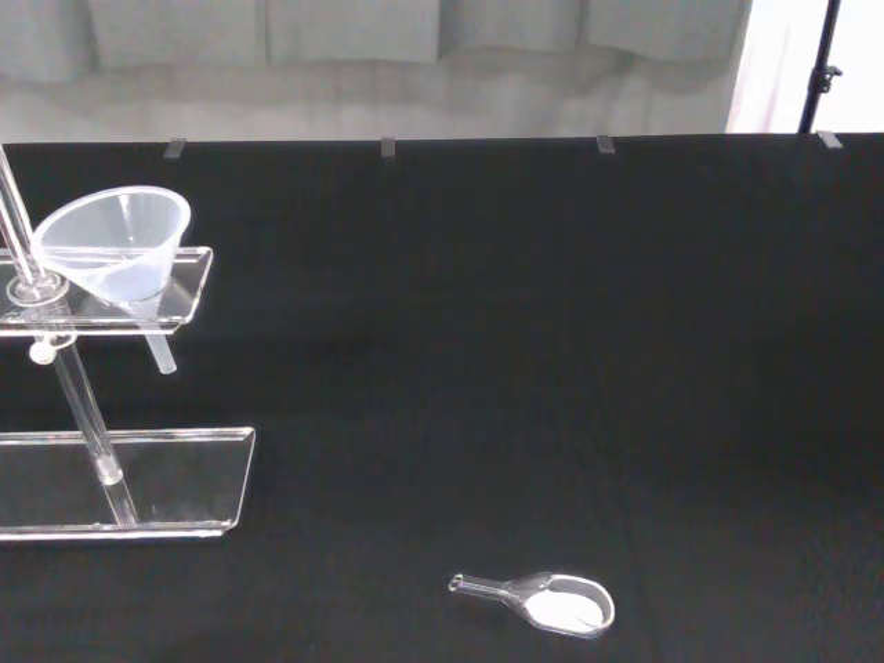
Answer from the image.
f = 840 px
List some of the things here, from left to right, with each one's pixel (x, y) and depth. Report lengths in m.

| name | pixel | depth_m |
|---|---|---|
| grey curtain | [40, 40] | 1.170 |
| clear acrylic stand | [93, 481] | 0.632 |
| clear plastic funnel | [119, 246] | 0.541 |
| white powder | [555, 609] | 0.553 |
| clear plastic scoop | [555, 602] | 0.556 |
| black tripod stand | [822, 75] | 1.247 |

